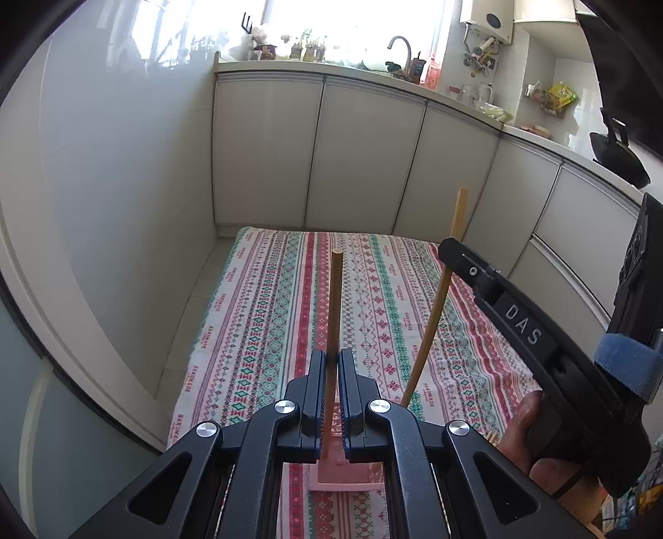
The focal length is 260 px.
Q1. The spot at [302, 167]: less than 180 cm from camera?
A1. yes

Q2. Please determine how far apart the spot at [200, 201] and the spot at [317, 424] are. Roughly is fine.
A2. about 0.96 m

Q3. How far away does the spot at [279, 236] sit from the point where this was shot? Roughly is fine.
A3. about 0.56 m

